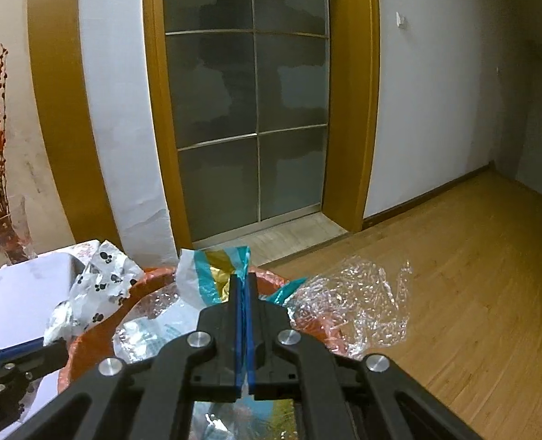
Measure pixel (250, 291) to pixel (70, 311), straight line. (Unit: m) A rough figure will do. About 0.13 meters.
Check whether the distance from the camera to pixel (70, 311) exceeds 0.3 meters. No.
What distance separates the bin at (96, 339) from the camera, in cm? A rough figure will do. 25 centimeters from the camera.
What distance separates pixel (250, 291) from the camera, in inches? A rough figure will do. I'd estimate 4 inches.
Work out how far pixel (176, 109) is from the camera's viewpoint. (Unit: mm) The depth is 1093 millimeters.
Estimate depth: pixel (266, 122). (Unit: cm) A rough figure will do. It's 134 centimeters away.
